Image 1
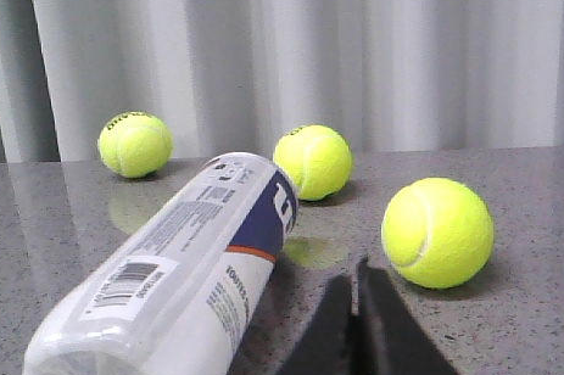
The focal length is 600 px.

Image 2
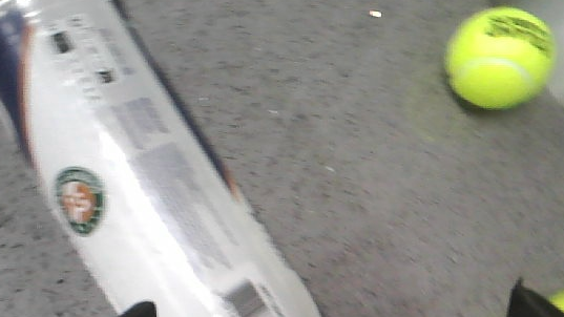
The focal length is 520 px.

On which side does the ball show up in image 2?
Right.
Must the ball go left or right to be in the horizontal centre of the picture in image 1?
Left.
